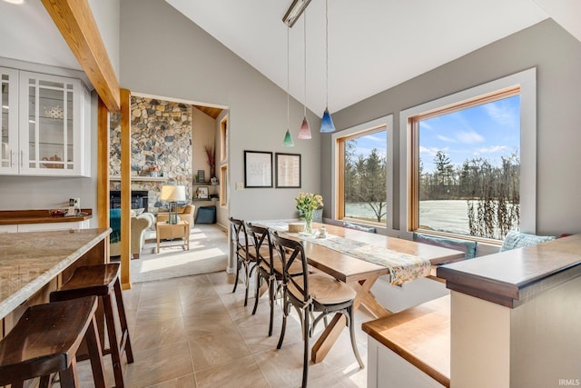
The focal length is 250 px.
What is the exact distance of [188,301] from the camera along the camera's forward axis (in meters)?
2.69

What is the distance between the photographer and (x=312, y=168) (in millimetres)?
4434

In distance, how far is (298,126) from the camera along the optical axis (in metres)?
4.25

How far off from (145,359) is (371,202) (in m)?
3.03

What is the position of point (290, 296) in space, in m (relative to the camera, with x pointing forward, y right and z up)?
(1.77, 0.00, -0.71)

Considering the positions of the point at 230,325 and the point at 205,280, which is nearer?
the point at 230,325

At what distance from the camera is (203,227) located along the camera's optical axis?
7473 mm

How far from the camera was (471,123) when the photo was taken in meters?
2.50

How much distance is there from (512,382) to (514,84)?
2.36m

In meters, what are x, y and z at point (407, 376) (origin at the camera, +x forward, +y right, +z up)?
(0.98, 0.45, -0.71)

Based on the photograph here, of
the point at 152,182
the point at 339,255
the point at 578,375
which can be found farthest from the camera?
the point at 152,182

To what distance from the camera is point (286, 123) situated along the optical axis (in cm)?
412

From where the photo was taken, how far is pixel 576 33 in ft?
4.30

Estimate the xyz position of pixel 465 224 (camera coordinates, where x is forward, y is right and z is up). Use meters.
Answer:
(2.56, 1.76, -0.31)

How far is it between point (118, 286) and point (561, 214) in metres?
3.15

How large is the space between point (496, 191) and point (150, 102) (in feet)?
27.0

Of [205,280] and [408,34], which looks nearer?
[408,34]

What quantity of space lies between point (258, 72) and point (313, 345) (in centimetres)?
368

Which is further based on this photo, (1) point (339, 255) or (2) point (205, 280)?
(2) point (205, 280)

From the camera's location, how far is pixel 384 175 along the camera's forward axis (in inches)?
134

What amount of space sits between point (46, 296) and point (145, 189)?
6346mm

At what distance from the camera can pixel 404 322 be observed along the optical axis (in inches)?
49.1

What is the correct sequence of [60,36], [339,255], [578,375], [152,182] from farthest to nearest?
1. [152,182]
2. [60,36]
3. [339,255]
4. [578,375]
